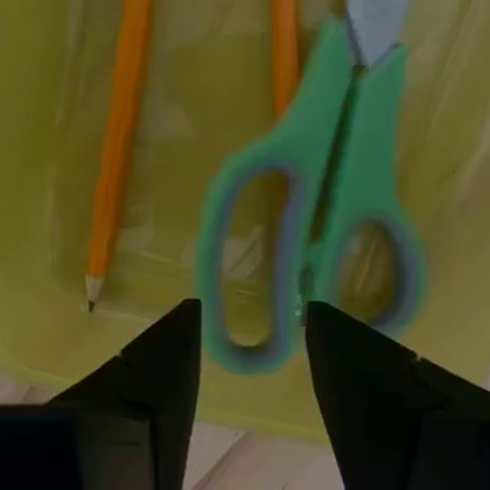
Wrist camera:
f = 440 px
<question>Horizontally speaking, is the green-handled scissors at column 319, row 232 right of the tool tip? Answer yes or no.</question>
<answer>Yes</answer>
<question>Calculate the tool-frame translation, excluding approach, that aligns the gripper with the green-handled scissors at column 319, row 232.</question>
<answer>Shift 1.6 centimeters right and 2.1 centimeters up.</answer>
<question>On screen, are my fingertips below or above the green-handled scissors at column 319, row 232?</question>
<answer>In the image, the fingertips are below the green-handled scissors at column 319, row 232.</answer>
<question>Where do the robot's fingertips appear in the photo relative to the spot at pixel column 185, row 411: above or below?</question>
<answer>The robot's fingertips appear above the spot at pixel column 185, row 411 in the photo.</answer>
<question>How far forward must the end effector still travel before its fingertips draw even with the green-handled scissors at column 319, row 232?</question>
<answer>That'd be 1.2 centimeters.</answer>
